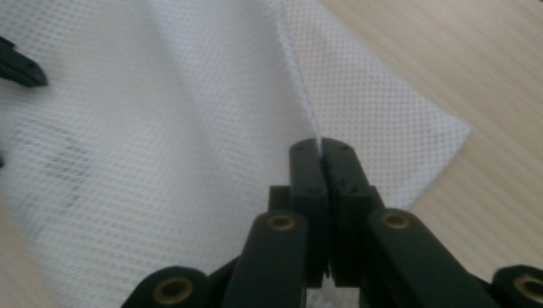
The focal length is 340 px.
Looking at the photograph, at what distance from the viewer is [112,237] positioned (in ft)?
0.501

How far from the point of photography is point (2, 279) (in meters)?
0.167

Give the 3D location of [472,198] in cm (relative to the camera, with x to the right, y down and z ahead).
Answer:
(11.7, 2.6, 19.1)

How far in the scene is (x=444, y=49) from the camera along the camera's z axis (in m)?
0.221

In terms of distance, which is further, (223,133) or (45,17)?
(45,17)

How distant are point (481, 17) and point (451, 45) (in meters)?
0.037

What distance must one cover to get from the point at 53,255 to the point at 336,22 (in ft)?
0.676

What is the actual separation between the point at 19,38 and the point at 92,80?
4.9cm

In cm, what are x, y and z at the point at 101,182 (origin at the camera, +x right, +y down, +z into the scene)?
(-8.2, 1.4, 16.7)

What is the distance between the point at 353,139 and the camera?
0.196m

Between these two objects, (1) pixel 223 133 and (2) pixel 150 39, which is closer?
(1) pixel 223 133

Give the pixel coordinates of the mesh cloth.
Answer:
(153,98)

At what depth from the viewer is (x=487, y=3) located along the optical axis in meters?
0.234

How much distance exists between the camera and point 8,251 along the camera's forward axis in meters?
0.171

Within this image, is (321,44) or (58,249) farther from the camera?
(321,44)

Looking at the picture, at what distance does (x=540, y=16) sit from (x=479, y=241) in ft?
0.579

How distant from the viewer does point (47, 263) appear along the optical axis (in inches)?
6.55

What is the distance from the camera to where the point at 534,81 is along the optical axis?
217 mm
